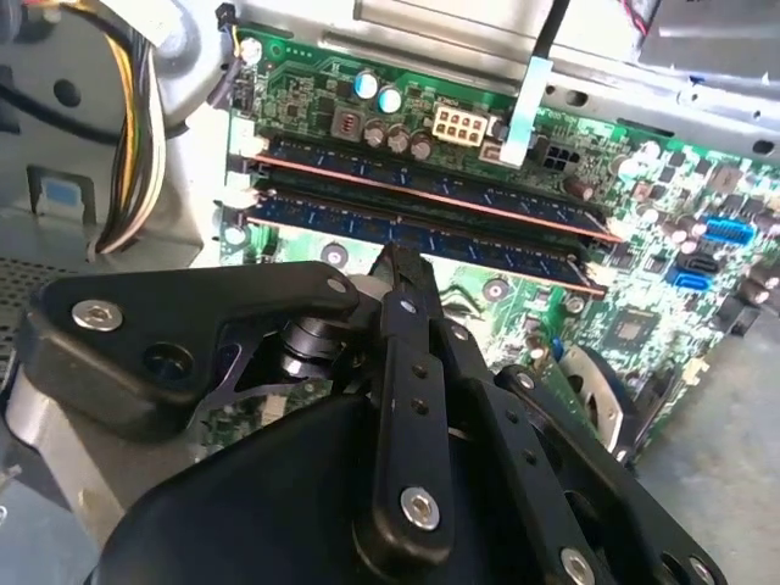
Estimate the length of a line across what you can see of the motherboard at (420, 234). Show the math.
Physical size ≈ 24.1 cm
Opposite edges: (228, 186), (753, 319)
Apparent size = sqrt((753 - 228)^2 + (319 - 186)^2) = 542 px
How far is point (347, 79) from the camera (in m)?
0.18
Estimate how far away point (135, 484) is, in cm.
6.1
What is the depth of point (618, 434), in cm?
17.4
